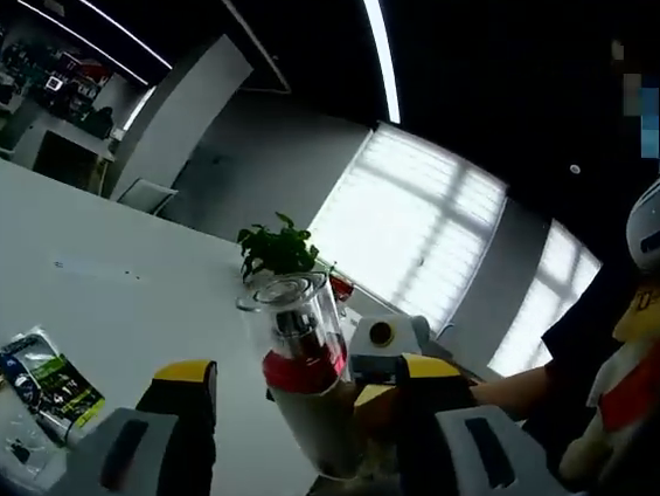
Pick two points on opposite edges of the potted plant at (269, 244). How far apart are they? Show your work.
True size ≈ 30.6 cm
Edge pixels: (242, 248), (308, 240)
Size in the image = sqrt((308 - 242)^2 + (248 - 240)^2) = 66 px
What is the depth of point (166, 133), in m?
2.27
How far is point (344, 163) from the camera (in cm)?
270.8
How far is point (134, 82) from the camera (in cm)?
384.1
